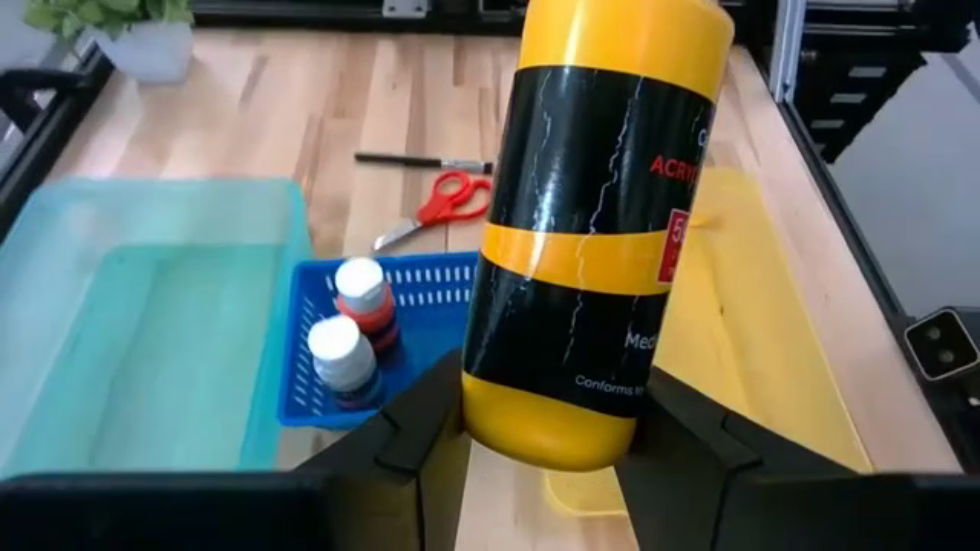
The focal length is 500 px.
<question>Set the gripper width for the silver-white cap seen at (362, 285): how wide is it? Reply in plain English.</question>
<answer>I'd put it at 2.8 centimeters.</answer>
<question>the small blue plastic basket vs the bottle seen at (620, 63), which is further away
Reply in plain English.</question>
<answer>The small blue plastic basket lies farther out.</answer>
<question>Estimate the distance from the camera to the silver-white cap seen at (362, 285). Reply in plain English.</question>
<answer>Roughly 28.1 centimeters from the viewpoint.</answer>
